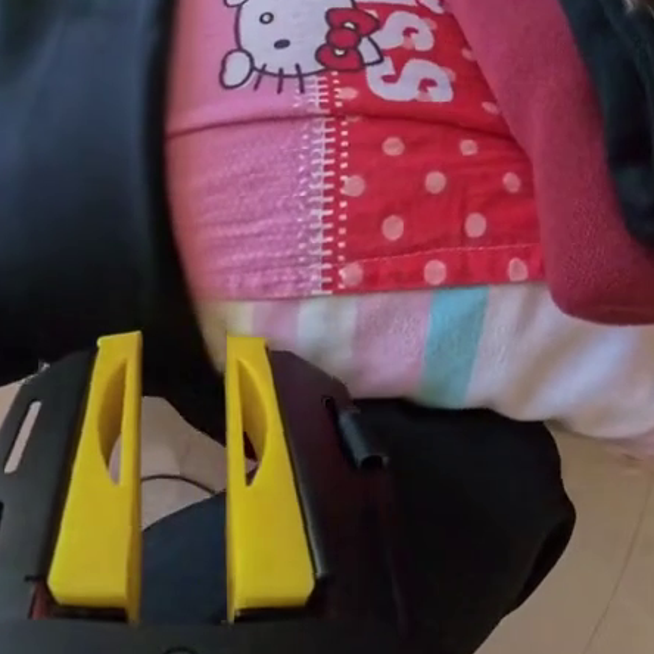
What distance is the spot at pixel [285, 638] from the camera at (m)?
That's 0.047 m.
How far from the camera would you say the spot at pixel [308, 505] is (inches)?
Its depth is about 2.9 in.
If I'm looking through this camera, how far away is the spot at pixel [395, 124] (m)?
It's about 0.159 m away.
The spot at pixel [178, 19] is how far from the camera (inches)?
Looks like 7.1 in.
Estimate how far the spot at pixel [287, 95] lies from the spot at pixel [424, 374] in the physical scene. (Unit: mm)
It comes to 128 mm.
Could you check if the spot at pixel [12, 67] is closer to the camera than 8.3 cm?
No
